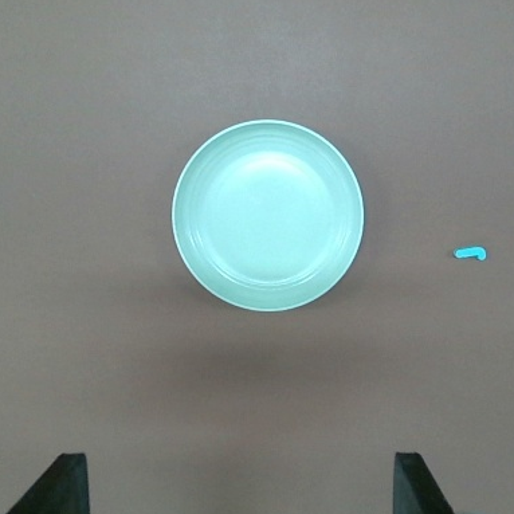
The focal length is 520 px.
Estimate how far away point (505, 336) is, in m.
0.585
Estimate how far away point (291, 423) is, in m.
0.607
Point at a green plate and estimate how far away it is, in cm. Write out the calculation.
Position in the image: (266, 201)
Endpoints: (200, 148), (335, 283)
Size in the image = √((335 − 200)² + (283 − 148)²) = 191 px
Real size ≈ 19.6 cm
Depth = focal length × real size ÷ size in the image = 520 × 19.6 ÷ 191 = 53.4 cm
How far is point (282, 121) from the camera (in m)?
0.514
